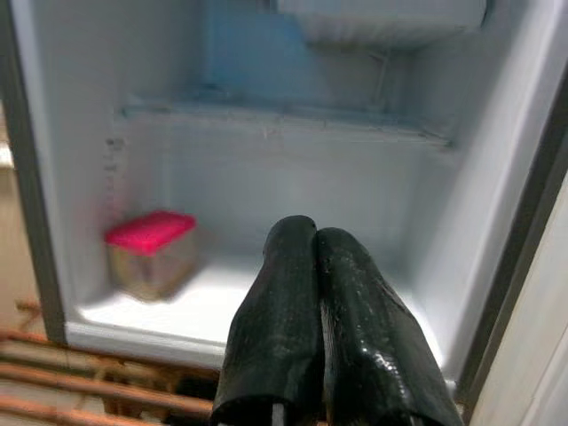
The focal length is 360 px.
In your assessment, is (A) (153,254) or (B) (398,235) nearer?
(A) (153,254)

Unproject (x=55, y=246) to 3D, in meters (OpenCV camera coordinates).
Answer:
(-0.197, 0.032, 0.307)

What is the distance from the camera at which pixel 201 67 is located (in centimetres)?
46.5

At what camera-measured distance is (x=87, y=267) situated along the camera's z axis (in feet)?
1.100

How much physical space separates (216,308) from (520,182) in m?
0.302

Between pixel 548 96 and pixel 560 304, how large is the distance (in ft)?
0.456

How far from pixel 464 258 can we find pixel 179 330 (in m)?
0.273

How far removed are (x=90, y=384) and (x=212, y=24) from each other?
44.4 cm

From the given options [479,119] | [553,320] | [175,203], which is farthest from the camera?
[175,203]

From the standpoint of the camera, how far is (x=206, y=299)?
393mm

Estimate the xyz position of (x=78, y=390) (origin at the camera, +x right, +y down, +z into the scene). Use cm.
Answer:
(-18.6, 16.5, 32.3)

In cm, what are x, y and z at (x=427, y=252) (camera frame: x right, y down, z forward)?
(15.8, 4.8, 39.3)

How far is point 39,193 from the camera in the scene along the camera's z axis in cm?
29.1

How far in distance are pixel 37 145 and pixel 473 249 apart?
36.3 centimetres

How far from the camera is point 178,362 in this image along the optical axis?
33.9cm

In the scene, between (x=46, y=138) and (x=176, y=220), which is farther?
(x=176, y=220)

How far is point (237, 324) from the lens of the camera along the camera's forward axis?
0.203 feet

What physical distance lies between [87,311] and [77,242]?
7.4cm

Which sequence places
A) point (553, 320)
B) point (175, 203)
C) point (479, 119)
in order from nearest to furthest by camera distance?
point (553, 320) → point (479, 119) → point (175, 203)

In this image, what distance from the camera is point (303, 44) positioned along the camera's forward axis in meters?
0.503

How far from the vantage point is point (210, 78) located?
1.606 ft

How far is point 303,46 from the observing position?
506 millimetres

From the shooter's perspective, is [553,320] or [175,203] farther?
[175,203]
